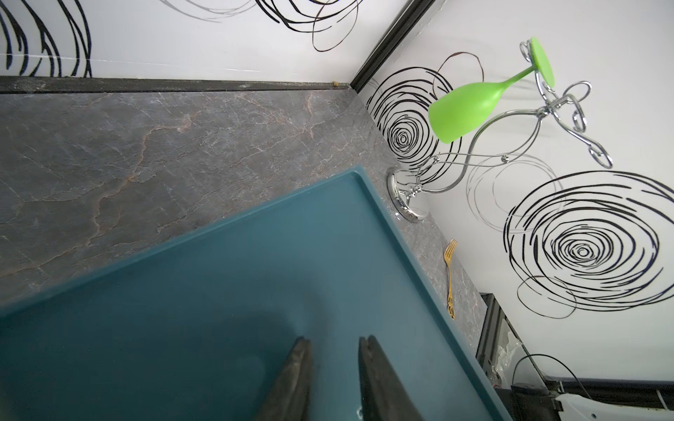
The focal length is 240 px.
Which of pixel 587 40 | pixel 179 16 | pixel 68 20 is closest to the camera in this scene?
pixel 68 20

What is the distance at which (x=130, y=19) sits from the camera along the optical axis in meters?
0.293

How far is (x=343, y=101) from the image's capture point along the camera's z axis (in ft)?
2.084

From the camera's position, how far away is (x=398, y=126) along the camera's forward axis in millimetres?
726

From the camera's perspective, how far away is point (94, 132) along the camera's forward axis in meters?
0.274

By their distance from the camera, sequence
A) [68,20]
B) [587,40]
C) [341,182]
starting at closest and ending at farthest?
[341,182]
[68,20]
[587,40]

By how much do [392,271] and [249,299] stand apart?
3.37 inches

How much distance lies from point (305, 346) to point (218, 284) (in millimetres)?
41

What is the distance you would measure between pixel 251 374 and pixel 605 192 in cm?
74.6

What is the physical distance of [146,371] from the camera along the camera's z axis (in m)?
0.077

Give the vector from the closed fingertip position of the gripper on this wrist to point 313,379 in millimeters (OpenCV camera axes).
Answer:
(-9, 14, 2)

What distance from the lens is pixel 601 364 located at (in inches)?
23.80

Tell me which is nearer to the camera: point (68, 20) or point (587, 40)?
point (68, 20)

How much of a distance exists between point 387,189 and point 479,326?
0.405m

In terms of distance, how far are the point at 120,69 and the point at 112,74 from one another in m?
0.013

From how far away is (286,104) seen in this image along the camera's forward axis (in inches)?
19.41

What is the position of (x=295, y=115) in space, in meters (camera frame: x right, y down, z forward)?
(-0.083, -0.193, 0.496)

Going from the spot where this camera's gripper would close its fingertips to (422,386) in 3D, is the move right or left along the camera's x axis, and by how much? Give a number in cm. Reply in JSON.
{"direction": "right", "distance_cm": 4.6}

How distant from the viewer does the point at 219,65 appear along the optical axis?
414 mm

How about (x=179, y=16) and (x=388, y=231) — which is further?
(x=179, y=16)

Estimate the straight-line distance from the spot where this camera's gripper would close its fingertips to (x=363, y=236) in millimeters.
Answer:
62

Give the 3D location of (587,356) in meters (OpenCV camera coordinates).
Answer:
(0.669, 0.354, 0.619)

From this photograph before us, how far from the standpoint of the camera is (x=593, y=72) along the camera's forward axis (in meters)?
0.458

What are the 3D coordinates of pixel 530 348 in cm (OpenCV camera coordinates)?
(58.4, 37.7, 69.8)

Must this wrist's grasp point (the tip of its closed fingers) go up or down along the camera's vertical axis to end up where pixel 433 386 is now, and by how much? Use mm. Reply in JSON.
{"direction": "down", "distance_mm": 39}

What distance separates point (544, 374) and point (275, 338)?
0.968m

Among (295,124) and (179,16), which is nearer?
(179,16)
